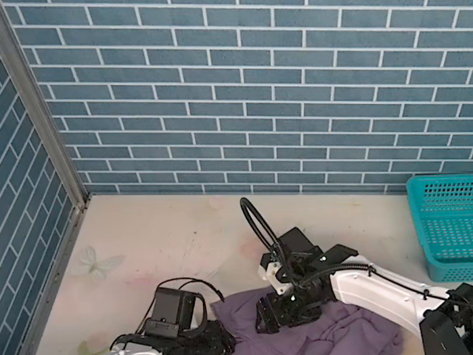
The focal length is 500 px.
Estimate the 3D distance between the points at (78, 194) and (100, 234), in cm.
14.4
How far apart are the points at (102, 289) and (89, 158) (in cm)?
32.8
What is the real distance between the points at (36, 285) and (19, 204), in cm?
18.8
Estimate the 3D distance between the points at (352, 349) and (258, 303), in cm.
18.7
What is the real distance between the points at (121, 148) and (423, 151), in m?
0.705
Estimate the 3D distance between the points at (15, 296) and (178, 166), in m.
0.453
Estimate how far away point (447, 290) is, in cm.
63.2
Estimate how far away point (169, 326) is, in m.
0.736
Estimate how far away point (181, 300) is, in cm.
75.5
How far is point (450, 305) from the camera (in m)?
0.628
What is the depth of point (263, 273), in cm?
94.3
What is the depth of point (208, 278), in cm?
107.8
